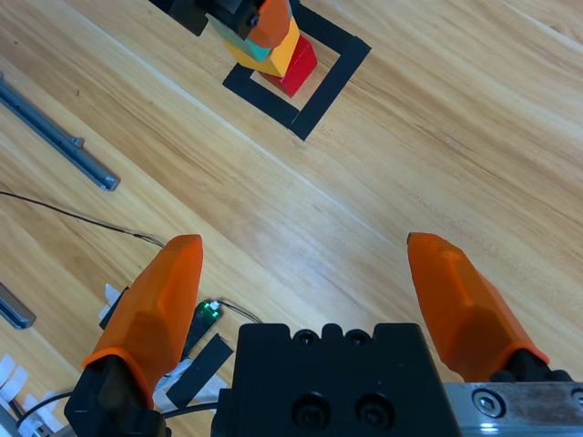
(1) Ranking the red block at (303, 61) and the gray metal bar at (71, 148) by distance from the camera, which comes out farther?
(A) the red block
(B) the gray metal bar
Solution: B
